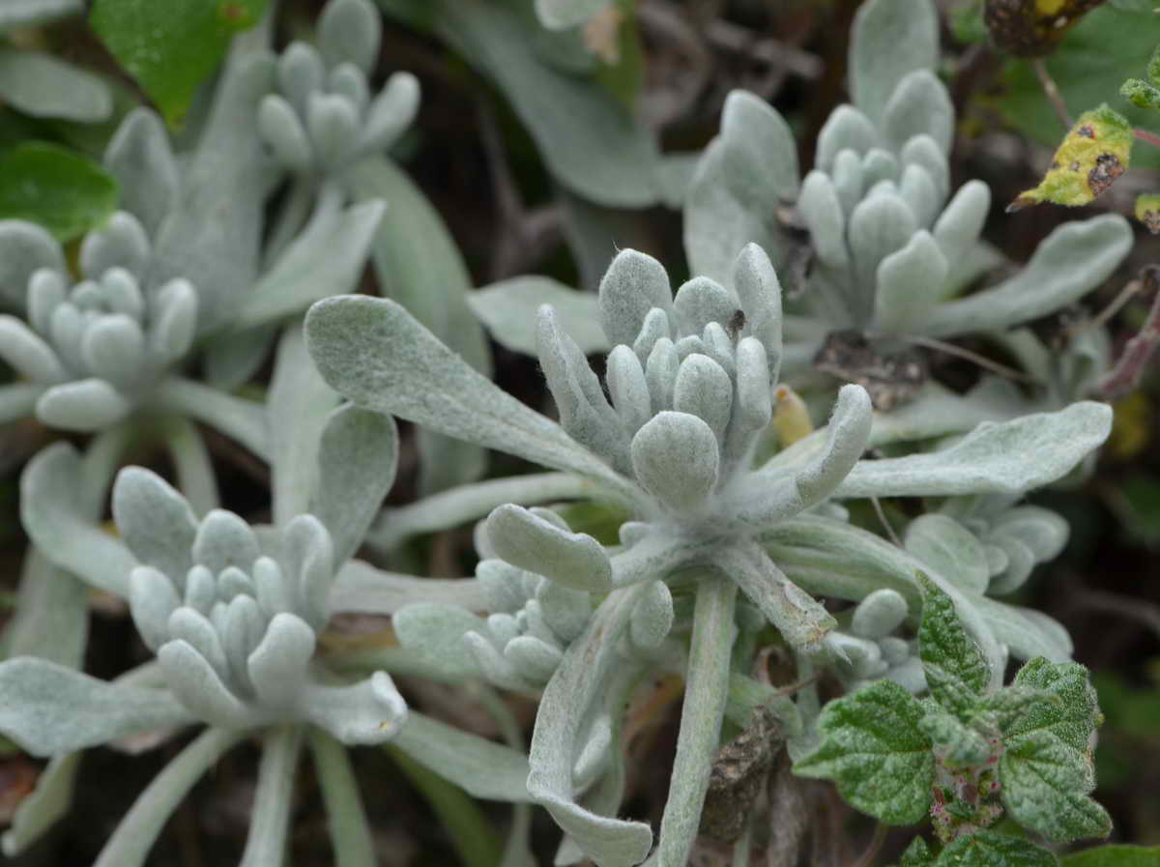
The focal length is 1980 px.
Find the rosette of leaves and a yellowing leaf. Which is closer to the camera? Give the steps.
Rosette of leaves: at (968, 744), depth ≈ 22.0 cm
Yellowing leaf: at (1084, 161), depth ≈ 25.2 cm
Depths: 22.0 < 25.2
Answer: rosette of leaves
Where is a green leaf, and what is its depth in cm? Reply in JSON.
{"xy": [949, 653], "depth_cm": 23.0}
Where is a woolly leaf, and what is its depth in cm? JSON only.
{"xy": [875, 752], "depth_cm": 22.6}
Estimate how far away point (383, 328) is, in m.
0.249
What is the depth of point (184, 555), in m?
0.272
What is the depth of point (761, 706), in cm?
24.7
